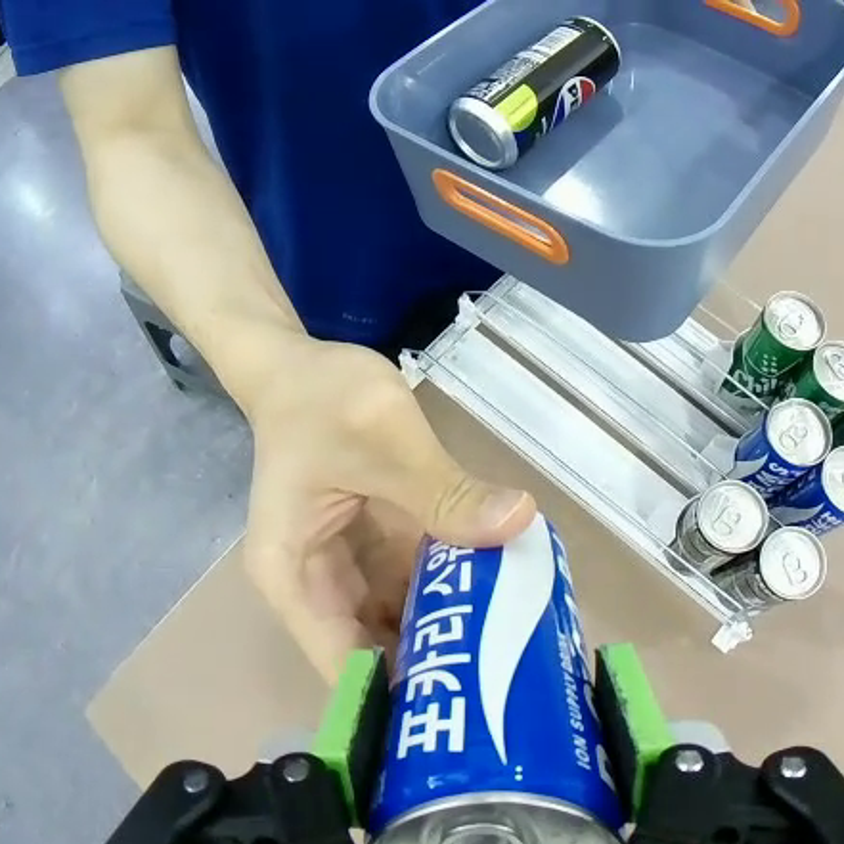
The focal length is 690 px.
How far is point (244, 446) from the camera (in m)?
1.531
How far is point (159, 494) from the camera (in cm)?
149.2
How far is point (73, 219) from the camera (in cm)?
174.9
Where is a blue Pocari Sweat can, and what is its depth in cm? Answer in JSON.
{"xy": [498, 812], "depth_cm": 9.8}
